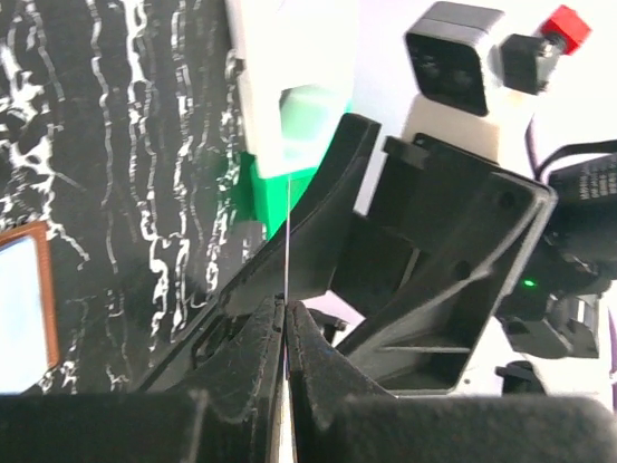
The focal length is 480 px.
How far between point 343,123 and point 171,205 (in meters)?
0.219

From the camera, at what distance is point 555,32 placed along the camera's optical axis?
21.1cm

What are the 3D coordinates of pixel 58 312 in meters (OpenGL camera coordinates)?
(-0.166, -0.054, -0.312)

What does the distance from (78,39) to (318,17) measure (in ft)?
1.118

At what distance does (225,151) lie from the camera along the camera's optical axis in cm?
50.5

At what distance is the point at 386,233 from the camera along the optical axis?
0.827 feet

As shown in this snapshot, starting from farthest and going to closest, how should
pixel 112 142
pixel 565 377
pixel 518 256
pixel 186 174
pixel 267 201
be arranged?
pixel 267 201
pixel 186 174
pixel 565 377
pixel 112 142
pixel 518 256

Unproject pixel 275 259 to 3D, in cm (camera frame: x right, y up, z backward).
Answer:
(-1.6, -1.4, -23.5)

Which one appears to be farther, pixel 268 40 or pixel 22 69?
pixel 268 40

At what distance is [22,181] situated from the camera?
259mm

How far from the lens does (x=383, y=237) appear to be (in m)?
0.253

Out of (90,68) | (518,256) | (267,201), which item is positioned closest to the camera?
(518,256)

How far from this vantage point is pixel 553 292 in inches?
11.52

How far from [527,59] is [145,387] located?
1.374ft

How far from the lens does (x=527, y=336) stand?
310mm

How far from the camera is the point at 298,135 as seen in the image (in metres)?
0.582

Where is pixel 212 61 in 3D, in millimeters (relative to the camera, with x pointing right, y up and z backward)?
(-86, 151, -432)

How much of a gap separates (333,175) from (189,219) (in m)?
0.250

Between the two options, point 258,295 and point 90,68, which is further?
point 90,68

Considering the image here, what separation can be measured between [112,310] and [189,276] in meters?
0.127

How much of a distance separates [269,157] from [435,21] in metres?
0.331

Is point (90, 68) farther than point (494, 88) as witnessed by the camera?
Yes

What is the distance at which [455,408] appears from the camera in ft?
0.108
